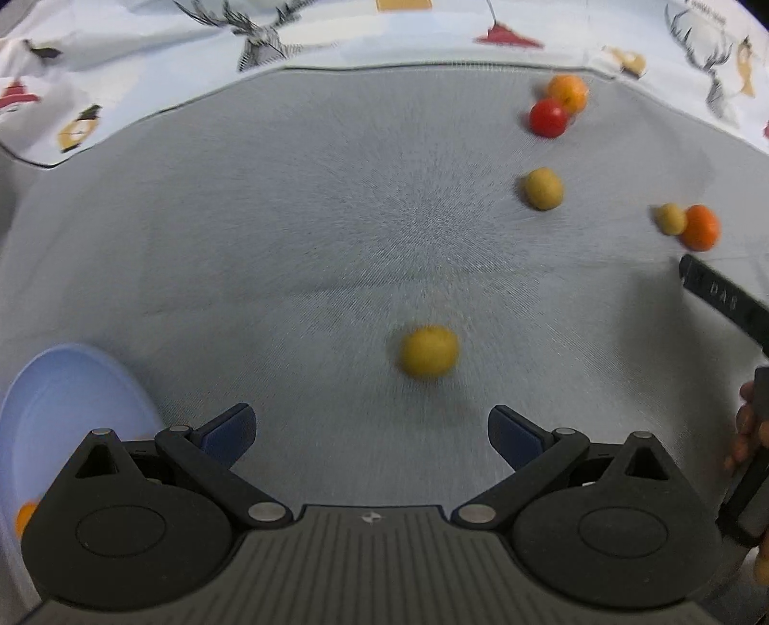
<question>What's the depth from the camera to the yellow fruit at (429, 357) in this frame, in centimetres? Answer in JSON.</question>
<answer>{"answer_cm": 16.3}</answer>
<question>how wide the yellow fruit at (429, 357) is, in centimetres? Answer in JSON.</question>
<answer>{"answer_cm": 2.9}</answer>
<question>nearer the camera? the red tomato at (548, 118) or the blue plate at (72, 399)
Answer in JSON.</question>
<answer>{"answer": "blue plate"}</answer>
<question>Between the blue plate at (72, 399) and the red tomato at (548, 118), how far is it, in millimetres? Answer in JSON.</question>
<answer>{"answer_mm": 373}</answer>
